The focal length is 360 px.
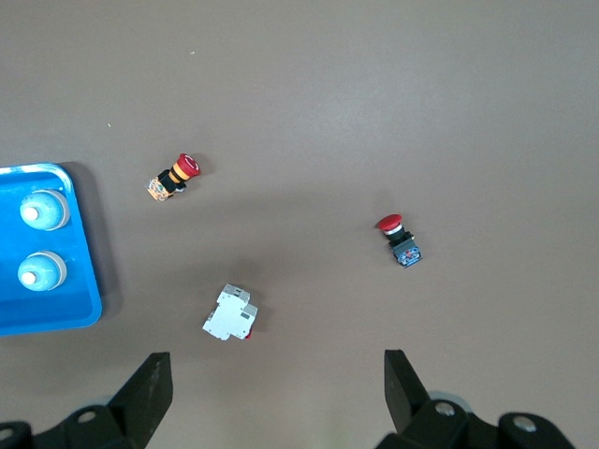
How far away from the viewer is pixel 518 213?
1.837ft

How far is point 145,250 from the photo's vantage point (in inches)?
23.03

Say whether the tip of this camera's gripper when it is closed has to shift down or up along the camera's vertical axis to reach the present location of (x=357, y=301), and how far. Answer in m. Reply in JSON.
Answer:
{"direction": "down", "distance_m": 0.065}

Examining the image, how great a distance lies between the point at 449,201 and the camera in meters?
0.559

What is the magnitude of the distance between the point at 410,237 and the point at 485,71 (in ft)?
0.860

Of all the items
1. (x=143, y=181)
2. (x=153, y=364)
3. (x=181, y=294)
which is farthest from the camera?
(x=181, y=294)

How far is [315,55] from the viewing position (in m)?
0.519

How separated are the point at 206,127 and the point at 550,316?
2.076 feet

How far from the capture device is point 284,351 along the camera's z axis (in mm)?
618

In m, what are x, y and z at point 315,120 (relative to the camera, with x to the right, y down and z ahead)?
(0.021, -0.157, 0.538)

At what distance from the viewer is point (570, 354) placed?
1.991 feet

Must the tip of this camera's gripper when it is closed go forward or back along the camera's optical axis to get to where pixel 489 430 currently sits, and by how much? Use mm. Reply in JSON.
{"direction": "back", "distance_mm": 62}

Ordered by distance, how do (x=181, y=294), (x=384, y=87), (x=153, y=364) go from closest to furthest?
(x=153, y=364) < (x=384, y=87) < (x=181, y=294)

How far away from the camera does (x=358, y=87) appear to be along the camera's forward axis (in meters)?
0.527

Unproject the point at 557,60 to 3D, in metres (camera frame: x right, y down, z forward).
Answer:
(0.366, -0.237, 0.514)

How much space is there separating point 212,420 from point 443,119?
0.640 meters

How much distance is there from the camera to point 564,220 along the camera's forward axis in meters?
0.560

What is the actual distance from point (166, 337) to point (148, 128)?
34.5cm

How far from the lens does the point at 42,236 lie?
581mm

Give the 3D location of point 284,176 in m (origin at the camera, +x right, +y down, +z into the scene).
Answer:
(-0.026, -0.076, 0.556)

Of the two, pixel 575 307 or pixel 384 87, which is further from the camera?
pixel 575 307

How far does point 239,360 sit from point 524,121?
0.592 m

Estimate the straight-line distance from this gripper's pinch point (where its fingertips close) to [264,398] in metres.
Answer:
0.536

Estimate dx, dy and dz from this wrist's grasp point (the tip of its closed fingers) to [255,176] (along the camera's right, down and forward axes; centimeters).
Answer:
(-6.1, -13.6, 39.4)

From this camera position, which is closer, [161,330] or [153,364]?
[153,364]

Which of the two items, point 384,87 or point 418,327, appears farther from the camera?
point 418,327

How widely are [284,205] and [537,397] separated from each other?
551mm
